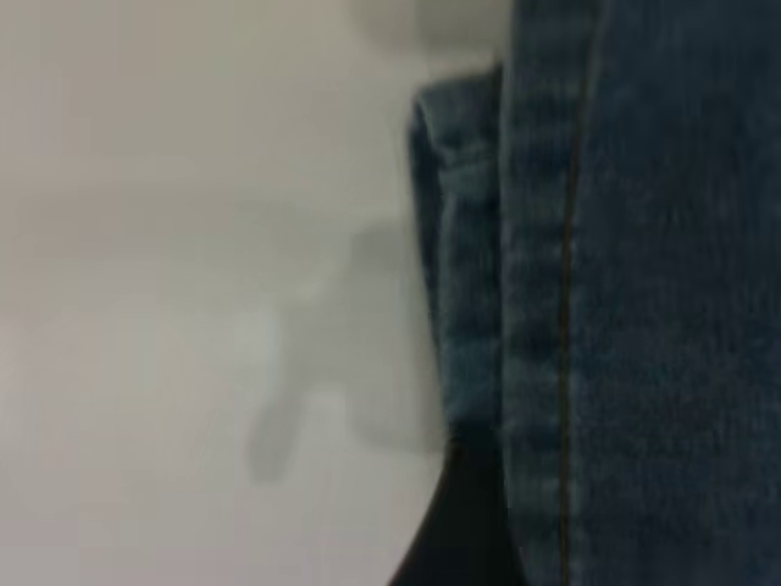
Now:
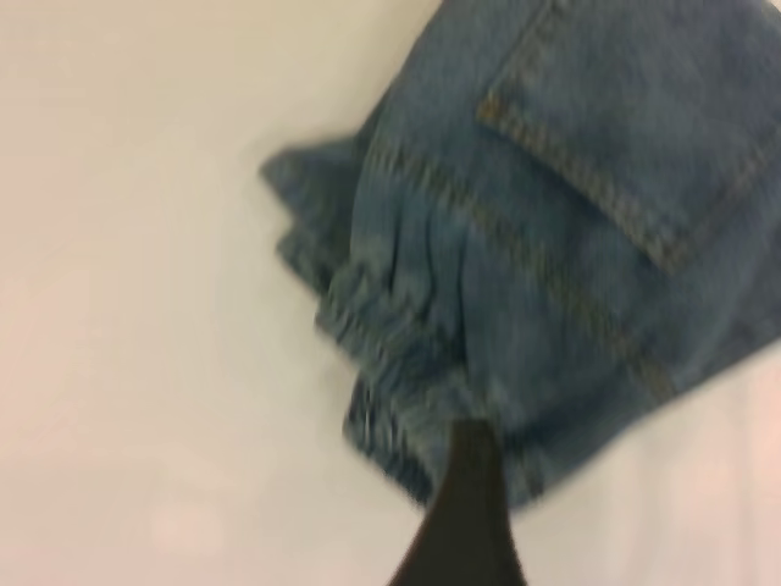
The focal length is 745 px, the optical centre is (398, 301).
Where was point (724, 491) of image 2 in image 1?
out of view
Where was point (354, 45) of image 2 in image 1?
out of view
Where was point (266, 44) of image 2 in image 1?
out of view
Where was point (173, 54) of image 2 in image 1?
out of view
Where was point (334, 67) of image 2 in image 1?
out of view
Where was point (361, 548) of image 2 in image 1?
out of view
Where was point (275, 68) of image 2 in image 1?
out of view
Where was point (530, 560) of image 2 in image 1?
out of view
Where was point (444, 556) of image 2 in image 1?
on the gripper
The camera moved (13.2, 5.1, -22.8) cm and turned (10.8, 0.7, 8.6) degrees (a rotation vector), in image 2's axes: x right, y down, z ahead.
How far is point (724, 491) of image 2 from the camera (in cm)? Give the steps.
Same point in image 1: out of view, so can't triangulate
Depth ≈ 35.1 cm
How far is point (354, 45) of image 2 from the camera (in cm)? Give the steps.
Same point in image 1: out of view, so can't triangulate
Depth ≈ 36.8 cm
